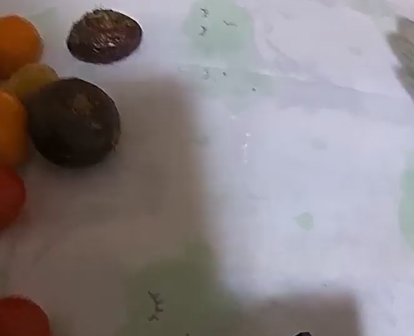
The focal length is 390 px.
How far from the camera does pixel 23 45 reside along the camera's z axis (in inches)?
7.45

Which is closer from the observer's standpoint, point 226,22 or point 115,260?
point 115,260

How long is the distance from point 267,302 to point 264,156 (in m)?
0.067

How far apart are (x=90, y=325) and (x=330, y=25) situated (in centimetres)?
23.6

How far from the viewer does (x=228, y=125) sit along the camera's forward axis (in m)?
0.182

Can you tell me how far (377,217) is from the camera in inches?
6.24

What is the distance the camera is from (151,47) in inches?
8.50

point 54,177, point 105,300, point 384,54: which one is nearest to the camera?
point 105,300

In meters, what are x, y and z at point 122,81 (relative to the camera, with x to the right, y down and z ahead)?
(-0.043, -0.047, 0.198)

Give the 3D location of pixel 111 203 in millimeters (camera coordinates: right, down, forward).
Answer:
(-39, 14, 153)

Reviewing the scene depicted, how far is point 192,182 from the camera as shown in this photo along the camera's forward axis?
0.162 m

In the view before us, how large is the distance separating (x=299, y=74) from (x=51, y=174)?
143 mm

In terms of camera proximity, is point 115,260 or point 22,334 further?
point 115,260

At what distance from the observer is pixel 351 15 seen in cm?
25.8

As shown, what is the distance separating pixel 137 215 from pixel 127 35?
0.106m

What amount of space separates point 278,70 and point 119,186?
0.113 meters

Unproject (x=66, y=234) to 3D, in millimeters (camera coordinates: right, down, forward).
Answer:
(-56, 26, 144)

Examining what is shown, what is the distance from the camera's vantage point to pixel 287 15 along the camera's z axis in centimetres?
24.7

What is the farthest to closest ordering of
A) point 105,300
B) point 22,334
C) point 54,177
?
point 54,177
point 105,300
point 22,334

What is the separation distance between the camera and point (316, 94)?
0.200 meters

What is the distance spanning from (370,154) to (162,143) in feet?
0.332

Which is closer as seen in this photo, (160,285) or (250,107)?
(160,285)

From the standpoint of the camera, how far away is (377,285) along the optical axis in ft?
0.459
